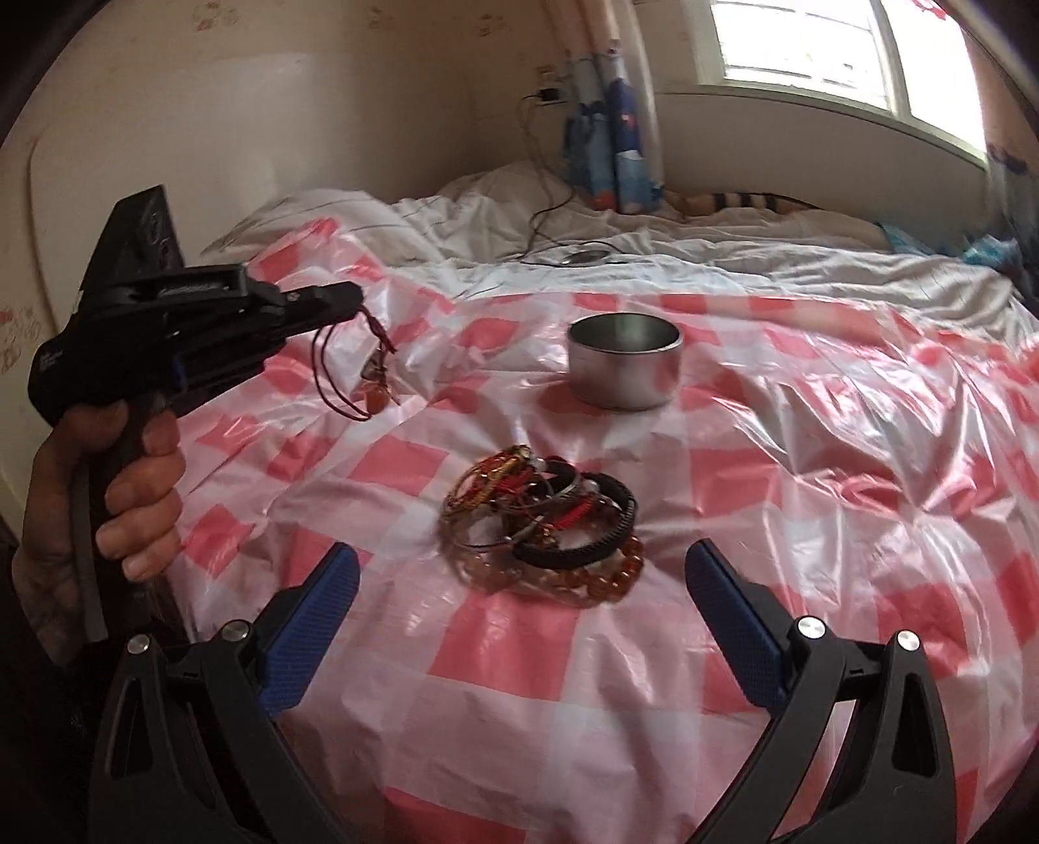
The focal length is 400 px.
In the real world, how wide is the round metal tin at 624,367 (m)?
Roughly 0.090 m.

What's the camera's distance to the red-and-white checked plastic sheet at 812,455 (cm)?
Roughly 22.4 cm.

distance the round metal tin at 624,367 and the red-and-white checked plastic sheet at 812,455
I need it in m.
Roughly 0.155 m.

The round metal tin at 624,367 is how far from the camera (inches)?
Roughly 11.3 in.

